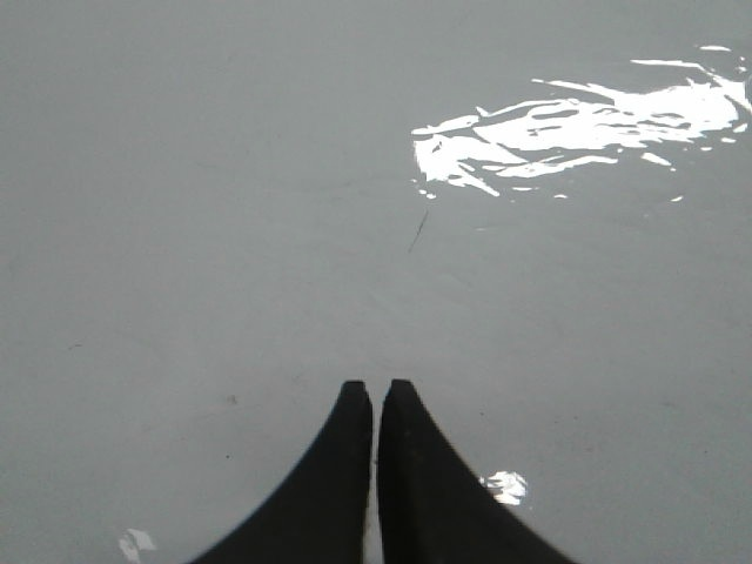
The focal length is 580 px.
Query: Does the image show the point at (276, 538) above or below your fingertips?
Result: below
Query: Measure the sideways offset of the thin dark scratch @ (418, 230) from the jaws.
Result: 1.6 centimeters to the right
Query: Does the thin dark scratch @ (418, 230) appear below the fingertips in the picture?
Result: no
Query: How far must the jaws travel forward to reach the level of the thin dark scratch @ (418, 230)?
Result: 9.2 centimeters
